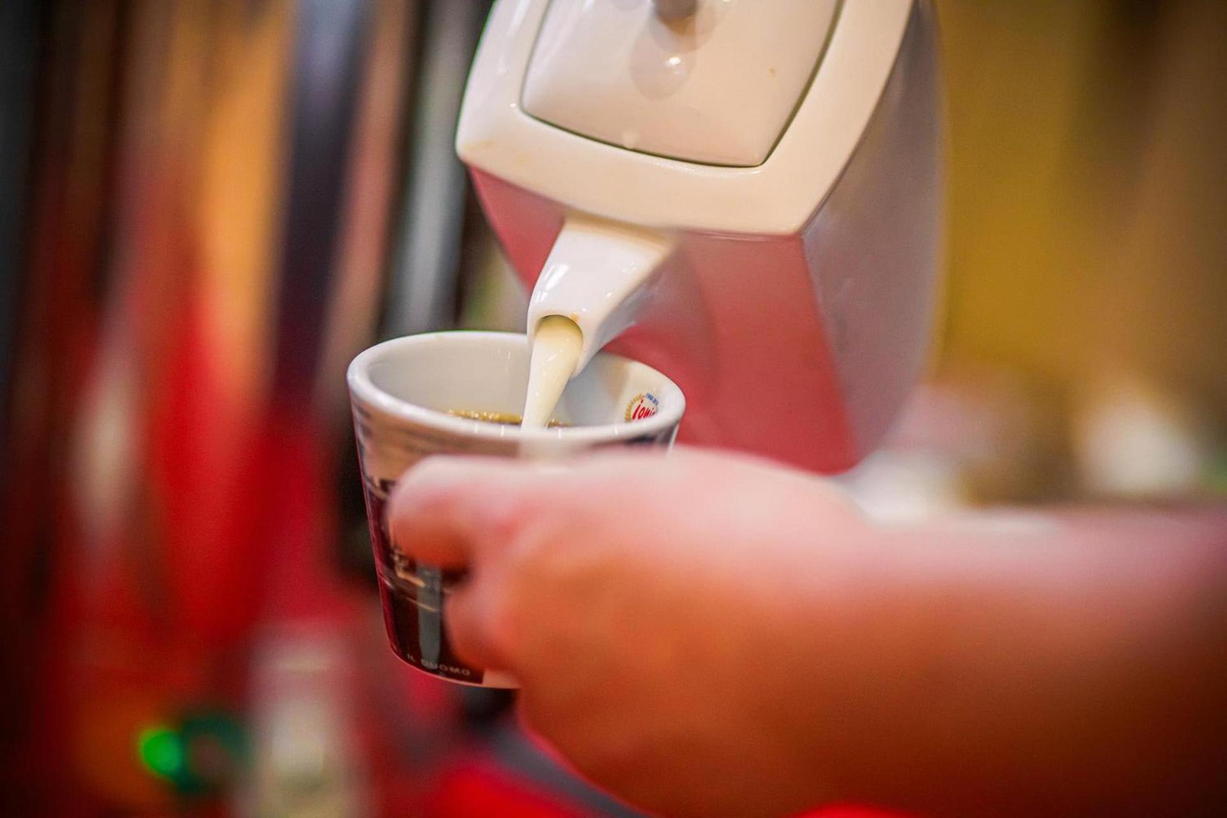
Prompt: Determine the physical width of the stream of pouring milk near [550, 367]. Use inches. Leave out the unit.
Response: 0.4

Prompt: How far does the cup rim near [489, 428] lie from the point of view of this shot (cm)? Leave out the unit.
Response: 35.8

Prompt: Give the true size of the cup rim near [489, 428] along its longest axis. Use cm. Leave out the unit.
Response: 7.6

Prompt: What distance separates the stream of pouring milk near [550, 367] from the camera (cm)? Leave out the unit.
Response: 39.5

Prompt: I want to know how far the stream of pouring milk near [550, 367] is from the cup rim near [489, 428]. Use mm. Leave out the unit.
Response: 42

